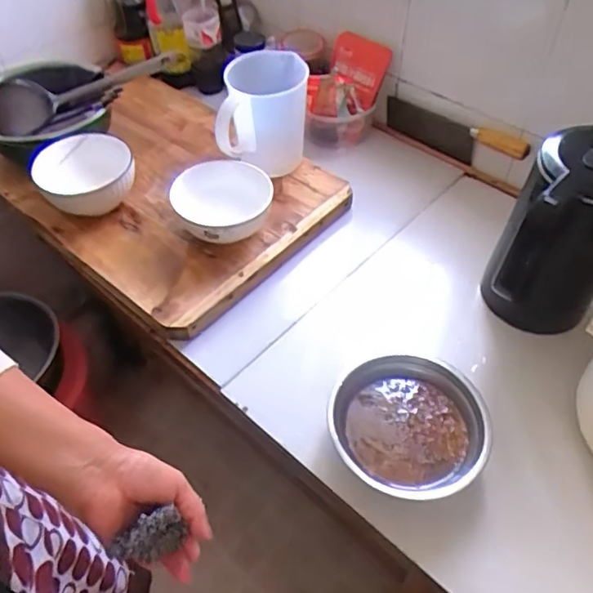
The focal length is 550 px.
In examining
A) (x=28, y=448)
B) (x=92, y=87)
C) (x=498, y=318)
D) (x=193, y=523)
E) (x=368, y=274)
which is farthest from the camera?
(x=92, y=87)

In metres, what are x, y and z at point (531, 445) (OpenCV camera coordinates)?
(0.296, 0.188, 0.697)

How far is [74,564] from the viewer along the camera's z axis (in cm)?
63.6

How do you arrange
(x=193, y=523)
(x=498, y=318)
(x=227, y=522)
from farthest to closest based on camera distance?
(x=227, y=522) > (x=498, y=318) > (x=193, y=523)

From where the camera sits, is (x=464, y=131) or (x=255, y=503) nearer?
(x=464, y=131)

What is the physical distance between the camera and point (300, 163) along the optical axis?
976 mm

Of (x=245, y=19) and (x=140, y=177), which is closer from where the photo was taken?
(x=140, y=177)

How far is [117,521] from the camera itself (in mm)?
447

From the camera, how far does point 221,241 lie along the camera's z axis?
2.711 ft

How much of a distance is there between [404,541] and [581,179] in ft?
1.452

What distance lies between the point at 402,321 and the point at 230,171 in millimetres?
349

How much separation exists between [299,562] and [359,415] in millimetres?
723

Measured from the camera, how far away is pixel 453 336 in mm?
804

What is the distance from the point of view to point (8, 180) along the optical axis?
3.069 feet

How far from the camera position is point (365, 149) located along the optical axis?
105.7 centimetres

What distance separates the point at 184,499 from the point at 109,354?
1.120 m

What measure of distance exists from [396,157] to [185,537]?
0.785 metres

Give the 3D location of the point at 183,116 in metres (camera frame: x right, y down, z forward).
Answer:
(-0.216, -0.343, 1.055)

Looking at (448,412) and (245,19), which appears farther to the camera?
(245,19)

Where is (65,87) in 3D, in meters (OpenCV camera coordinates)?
(-0.426, -0.385, 1.021)

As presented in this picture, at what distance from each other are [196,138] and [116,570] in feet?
2.342

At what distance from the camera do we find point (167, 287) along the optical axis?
801 mm

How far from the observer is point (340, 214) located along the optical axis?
0.919 metres
